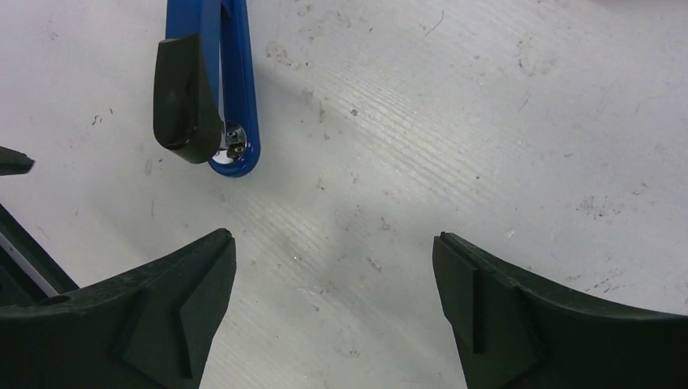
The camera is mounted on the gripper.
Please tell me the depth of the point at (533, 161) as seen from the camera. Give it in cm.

Around 19.0 cm

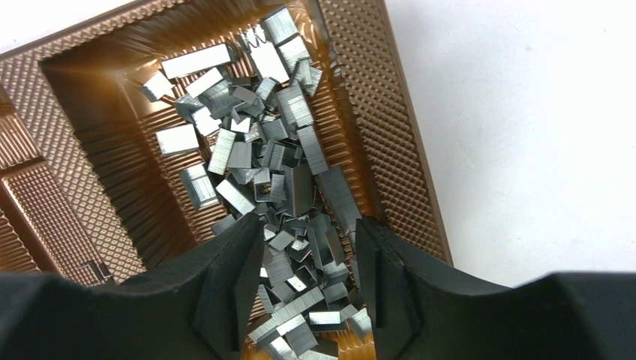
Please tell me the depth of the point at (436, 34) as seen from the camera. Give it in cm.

Around 15.1 cm

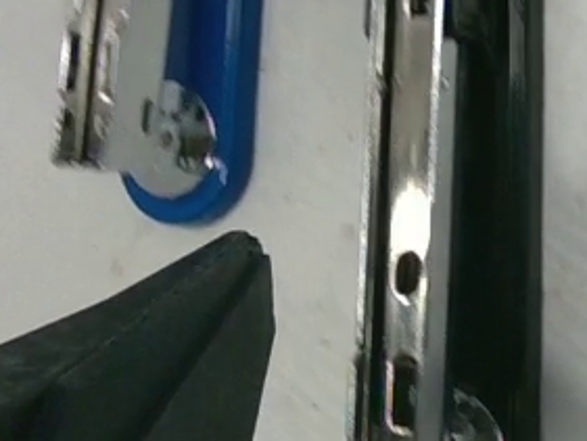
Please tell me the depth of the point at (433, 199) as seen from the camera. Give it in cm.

Around 17.6 cm

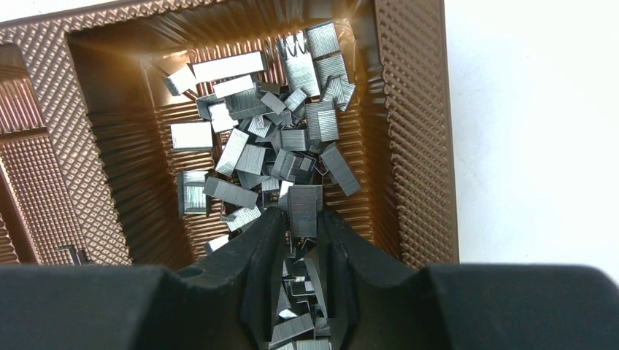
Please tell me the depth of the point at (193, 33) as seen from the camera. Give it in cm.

Around 12.9 cm

